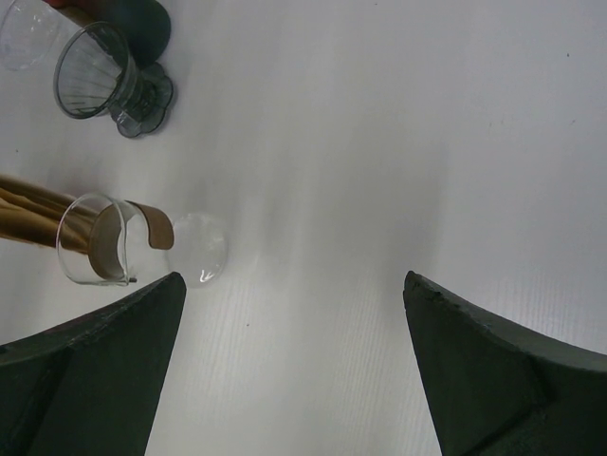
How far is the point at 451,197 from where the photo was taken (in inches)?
12.44

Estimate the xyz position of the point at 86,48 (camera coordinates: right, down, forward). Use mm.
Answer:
(-239, -201, 405)

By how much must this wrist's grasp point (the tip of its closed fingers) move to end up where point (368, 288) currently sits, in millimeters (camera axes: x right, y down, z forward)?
(62, 31, 184)

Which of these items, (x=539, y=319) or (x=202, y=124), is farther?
(x=202, y=124)

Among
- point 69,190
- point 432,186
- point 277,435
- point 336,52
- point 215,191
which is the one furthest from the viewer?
point 69,190

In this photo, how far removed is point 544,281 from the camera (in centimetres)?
28.4

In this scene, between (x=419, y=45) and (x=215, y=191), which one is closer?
(x=419, y=45)

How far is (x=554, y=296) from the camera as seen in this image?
0.281 m

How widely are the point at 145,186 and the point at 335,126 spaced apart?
0.238 metres

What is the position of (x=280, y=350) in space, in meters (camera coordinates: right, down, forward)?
(-0.022, 0.114, 0.356)

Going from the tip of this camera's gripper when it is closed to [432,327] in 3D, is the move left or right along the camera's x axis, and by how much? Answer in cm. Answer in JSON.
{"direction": "right", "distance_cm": 4.5}

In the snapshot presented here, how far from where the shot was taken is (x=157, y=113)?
432 millimetres

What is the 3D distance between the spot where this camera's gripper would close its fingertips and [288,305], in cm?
21.6

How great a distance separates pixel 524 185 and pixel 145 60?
442 mm

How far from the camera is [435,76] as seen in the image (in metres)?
0.333

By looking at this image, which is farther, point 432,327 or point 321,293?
point 321,293

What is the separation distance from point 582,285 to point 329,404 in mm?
226

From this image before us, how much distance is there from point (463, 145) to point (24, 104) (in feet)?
2.001

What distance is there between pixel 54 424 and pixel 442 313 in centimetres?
9.8

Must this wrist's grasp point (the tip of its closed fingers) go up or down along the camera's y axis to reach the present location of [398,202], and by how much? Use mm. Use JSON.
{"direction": "up", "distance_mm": 45}

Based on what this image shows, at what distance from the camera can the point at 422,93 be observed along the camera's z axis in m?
0.335

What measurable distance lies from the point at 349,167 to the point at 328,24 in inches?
6.11

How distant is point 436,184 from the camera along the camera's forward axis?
0.322m

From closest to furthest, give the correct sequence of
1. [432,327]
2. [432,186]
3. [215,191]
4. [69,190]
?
1. [432,327]
2. [432,186]
3. [215,191]
4. [69,190]

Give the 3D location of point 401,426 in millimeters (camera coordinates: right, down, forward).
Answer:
(82, 163, 309)

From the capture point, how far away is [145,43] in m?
0.442

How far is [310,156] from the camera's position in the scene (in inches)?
14.51
